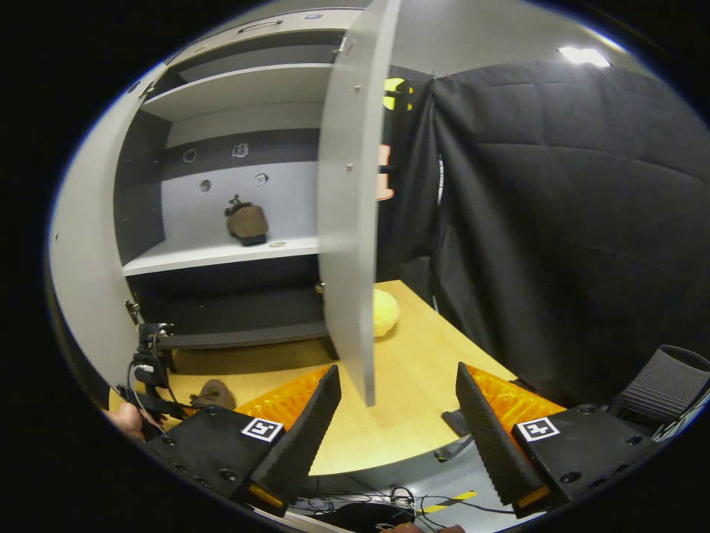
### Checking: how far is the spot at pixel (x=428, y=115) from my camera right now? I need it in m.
about 0.982 meters

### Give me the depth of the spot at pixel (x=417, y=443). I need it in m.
about 0.310 meters

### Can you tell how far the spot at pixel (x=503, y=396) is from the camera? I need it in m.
about 0.081 meters

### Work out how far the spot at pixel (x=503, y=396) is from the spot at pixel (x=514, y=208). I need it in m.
about 0.885 meters

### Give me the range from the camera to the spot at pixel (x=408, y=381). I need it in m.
about 0.481 meters

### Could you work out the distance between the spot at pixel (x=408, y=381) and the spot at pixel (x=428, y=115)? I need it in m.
about 1.351 meters

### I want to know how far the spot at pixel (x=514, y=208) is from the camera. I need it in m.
about 0.718 meters

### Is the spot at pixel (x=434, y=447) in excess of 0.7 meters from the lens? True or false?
false

